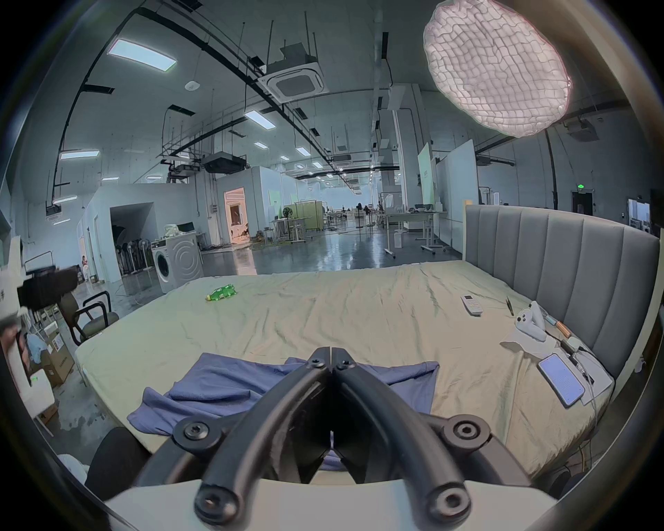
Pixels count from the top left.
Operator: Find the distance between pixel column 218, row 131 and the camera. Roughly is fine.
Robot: Roughly 405 centimeters
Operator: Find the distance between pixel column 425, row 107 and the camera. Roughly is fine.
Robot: Roughly 495 centimeters
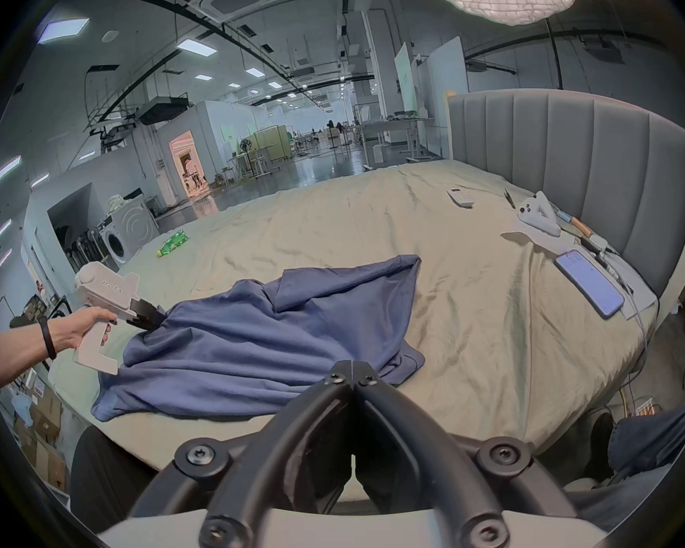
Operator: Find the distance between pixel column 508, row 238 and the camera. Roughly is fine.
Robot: Roughly 38 centimeters
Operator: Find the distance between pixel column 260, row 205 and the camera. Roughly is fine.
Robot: Roughly 94 centimeters
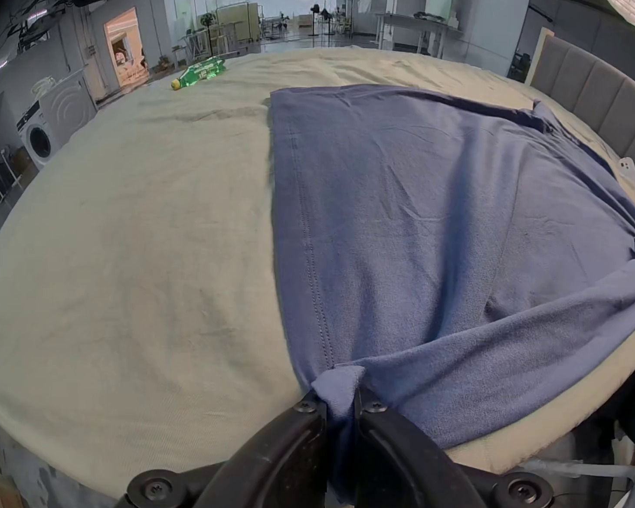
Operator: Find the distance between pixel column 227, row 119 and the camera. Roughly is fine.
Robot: Roughly 29 centimeters
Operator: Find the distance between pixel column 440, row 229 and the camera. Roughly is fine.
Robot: Roughly 17 centimeters
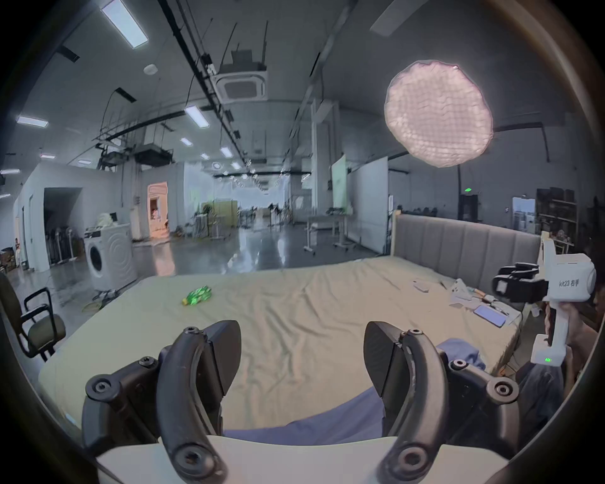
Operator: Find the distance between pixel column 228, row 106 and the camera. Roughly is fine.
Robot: Roughly 524 centimeters
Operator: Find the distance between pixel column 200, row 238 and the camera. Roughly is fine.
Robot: Roughly 542 centimeters
